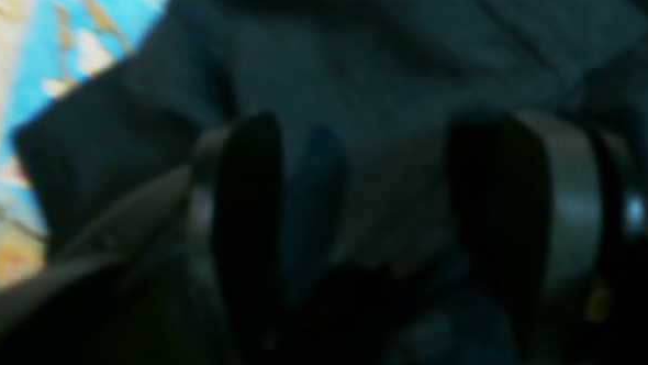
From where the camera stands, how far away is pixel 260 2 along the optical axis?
0.15m

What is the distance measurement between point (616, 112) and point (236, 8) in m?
0.10

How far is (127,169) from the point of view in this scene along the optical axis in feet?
0.65

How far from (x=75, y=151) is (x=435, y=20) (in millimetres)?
129

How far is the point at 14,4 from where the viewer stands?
0.21 meters

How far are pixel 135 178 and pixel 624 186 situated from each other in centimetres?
15.3

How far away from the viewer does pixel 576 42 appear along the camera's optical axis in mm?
136

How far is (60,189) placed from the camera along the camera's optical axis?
0.691 ft

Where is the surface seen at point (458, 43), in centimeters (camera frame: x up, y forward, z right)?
(3.1, 13.2, 3.1)

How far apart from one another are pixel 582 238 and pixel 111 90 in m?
0.16

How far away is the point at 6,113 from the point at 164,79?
0.281 feet

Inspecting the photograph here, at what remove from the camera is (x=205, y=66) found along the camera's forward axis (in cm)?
16.1

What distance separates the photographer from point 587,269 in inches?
3.21

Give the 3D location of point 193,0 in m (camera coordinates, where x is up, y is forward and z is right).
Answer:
(0.049, 0.167, -0.034)

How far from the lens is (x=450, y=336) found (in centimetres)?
15.8

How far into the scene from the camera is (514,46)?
131mm

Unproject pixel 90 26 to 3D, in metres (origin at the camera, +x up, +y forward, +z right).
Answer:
(0.049, 0.202, -0.072)
